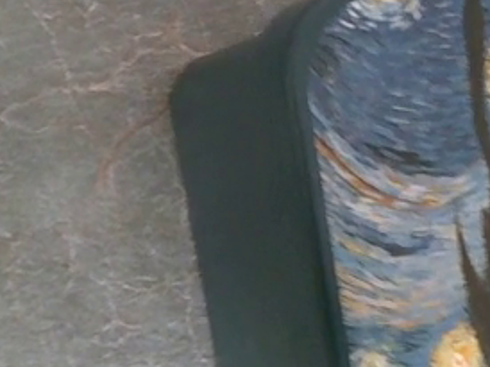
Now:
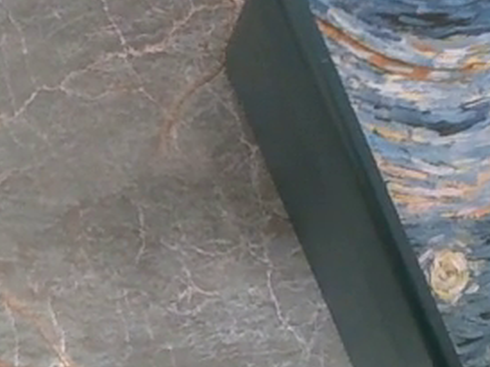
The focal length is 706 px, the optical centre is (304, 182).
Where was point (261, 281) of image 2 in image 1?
[181, 317]
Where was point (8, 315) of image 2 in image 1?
out of view
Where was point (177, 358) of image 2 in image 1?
out of view
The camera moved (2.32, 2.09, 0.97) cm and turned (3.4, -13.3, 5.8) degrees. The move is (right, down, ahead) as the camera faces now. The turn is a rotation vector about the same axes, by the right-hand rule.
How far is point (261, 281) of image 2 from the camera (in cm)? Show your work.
Same point in image 1: (181, 317)
Lens distortion: small
With the camera's turn undone = (181, 317) rotated by (-3.4, 13.3, -5.8) degrees = (362, 363)
Disparity in x = 362 - 261 = 101 px
Pixels from centre = 362 - 304 = 58 px
Depth = (focal length * move right - pixels from centre * move ahead) / disparity = (706 * 2.32 - 58 * 0.97) / 101 = (1637.92 - 56.26) / 101 = 1581.66 / 101 = 15.7 cm
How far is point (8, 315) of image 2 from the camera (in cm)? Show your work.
Same point in image 1: out of view, so can't triangulate
Depth ~ 14.7 cm
